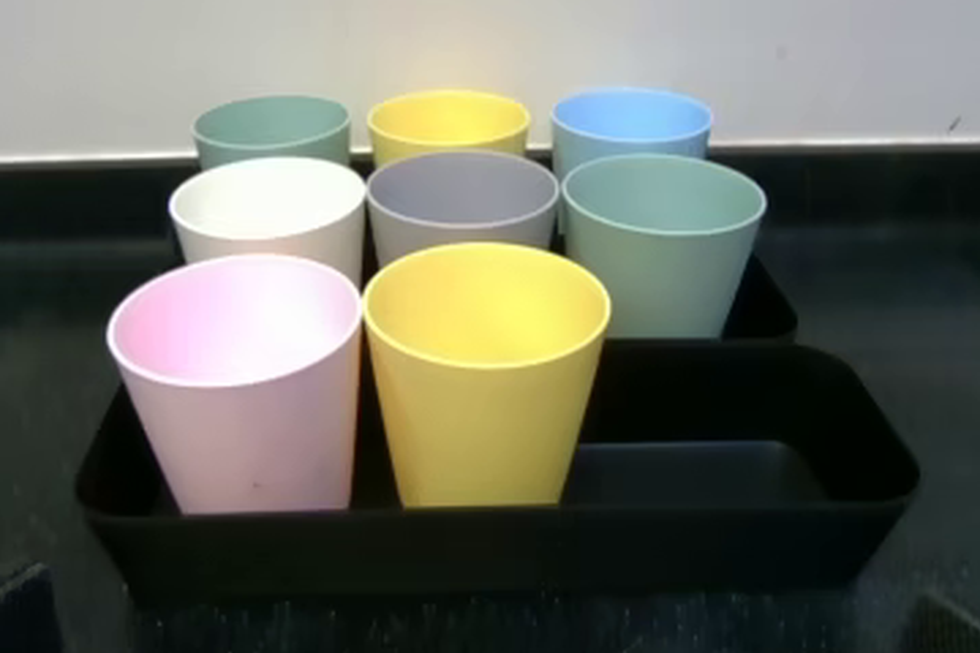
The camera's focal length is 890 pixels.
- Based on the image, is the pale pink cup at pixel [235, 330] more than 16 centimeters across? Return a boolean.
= False
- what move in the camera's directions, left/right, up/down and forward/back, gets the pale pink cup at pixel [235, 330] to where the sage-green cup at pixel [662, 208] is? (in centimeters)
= right by 16.3; up by 5.3; forward by 6.7
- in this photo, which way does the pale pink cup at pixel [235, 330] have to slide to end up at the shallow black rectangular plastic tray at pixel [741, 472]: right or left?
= right
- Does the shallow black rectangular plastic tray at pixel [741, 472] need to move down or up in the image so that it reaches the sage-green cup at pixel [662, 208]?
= up
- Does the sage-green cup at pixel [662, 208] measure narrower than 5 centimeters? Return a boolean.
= False
